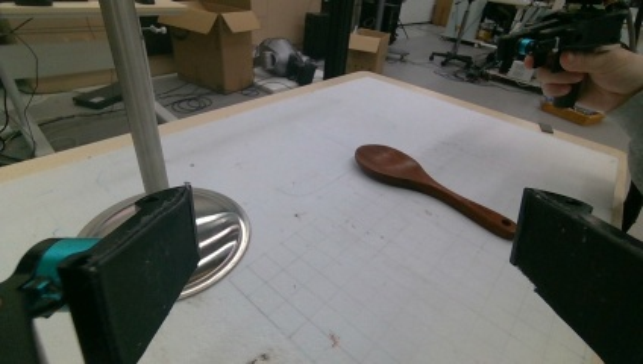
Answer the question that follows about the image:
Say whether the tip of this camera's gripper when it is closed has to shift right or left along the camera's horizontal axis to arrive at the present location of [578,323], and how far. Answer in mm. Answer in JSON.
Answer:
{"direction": "right", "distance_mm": 46}

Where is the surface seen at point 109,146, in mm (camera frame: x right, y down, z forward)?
(-274, -46, 423)

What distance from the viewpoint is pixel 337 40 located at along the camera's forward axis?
1304 mm

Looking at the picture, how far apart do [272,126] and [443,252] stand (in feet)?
1.033

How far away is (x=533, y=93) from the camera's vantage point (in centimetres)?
297.4

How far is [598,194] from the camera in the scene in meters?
0.438

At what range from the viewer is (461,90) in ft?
9.279

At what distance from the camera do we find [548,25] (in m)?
0.358

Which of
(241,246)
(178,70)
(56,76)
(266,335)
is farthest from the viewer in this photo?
(178,70)

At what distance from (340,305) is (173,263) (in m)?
0.203

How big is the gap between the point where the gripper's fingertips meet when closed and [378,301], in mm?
180

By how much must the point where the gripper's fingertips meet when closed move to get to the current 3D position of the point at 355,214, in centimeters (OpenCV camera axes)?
(2.7, 2.7, 24.0)

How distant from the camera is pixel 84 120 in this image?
1742mm

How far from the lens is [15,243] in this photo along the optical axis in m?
0.279

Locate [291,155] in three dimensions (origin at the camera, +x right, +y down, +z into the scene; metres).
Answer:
(-0.040, -0.036, 0.444)

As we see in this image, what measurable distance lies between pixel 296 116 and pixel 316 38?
8.540ft

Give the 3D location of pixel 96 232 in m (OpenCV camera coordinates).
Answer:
(-0.199, 0.045, 0.289)

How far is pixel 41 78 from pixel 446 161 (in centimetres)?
232.6

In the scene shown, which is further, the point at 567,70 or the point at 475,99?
the point at 475,99

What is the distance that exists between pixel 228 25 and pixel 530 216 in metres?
2.219

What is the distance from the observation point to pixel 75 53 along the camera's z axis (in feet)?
6.229

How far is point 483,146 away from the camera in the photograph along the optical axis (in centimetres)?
53.0

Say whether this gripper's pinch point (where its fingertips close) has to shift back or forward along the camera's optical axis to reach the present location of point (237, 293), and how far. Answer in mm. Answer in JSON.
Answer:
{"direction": "forward", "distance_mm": 146}

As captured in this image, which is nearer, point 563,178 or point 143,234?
point 143,234

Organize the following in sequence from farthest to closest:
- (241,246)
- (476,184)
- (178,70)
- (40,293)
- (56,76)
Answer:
(178,70)
(56,76)
(476,184)
(241,246)
(40,293)

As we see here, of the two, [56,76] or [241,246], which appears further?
[56,76]

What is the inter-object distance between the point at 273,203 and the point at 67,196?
0.210 m
